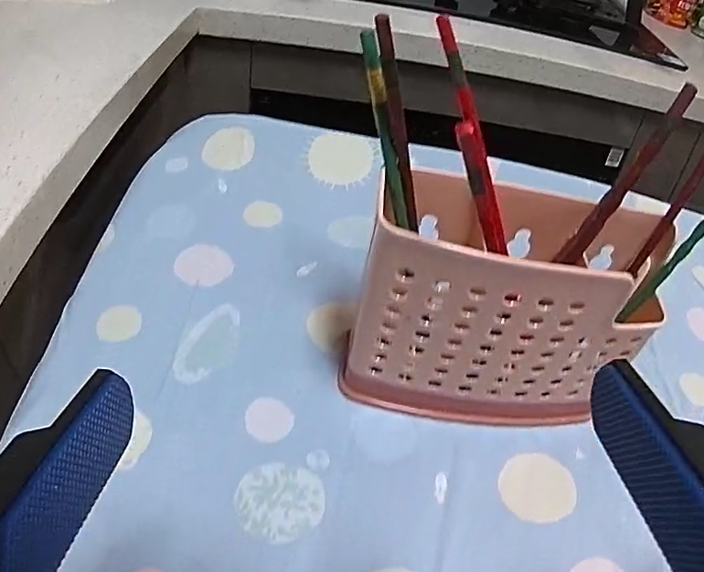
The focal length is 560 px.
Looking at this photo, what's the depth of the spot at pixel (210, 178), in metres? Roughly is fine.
The camera is 0.49 m from the spot at pixel (210, 178).

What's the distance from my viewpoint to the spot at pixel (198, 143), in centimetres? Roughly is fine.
Somewhere near 52 cm.

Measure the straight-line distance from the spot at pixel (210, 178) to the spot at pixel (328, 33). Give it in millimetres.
About 310 mm, straight-line.

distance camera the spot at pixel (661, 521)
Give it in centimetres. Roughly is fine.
8 cm from the camera.

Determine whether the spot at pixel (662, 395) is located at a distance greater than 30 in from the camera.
No.

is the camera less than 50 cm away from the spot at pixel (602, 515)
Yes.

